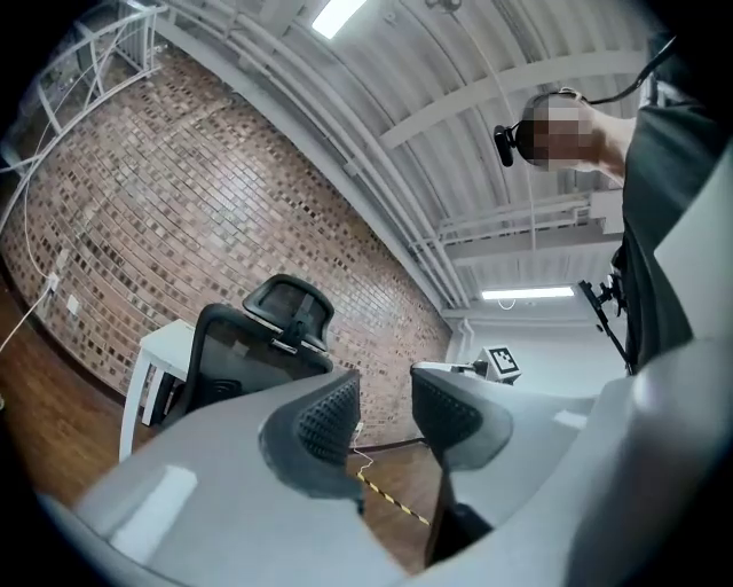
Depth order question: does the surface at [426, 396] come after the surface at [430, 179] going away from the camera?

No.

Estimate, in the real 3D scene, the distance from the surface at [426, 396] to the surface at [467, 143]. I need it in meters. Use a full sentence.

The real-world distance between the surface at [426, 396] and the surface at [467, 143] is approximately 2.94 metres.

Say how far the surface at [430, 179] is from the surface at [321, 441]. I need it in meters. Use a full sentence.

In the real scene, the surface at [430, 179] and the surface at [321, 441] are separated by 3.22 metres, point to point.

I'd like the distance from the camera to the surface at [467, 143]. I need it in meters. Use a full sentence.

The picture puts the surface at [467, 143] at a depth of 1.75 metres.

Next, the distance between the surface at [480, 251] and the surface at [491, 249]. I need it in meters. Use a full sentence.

From the surface at [480, 251] to the surface at [491, 249] it is 0.22 metres.

